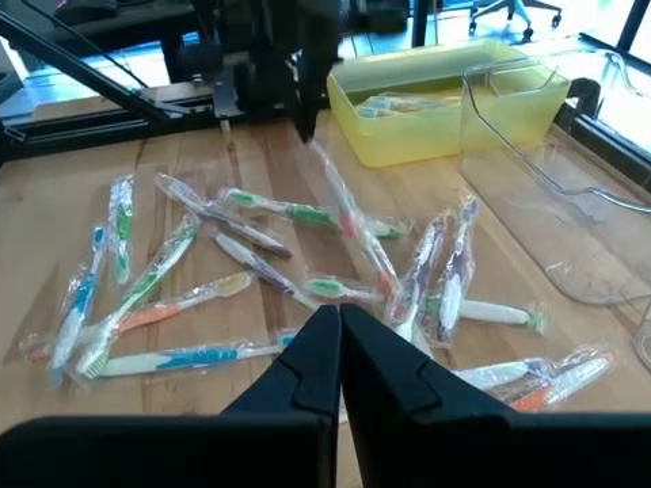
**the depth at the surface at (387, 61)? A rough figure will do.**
63 cm

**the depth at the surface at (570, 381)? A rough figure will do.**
30 cm

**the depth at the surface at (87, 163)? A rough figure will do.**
56 cm

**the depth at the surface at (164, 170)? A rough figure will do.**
53 cm

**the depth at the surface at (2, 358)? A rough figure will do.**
33 cm

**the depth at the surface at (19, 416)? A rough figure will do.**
30 cm

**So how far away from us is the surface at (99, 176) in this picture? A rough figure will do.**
53 cm

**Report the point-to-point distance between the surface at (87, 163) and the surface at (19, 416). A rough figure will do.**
36 cm

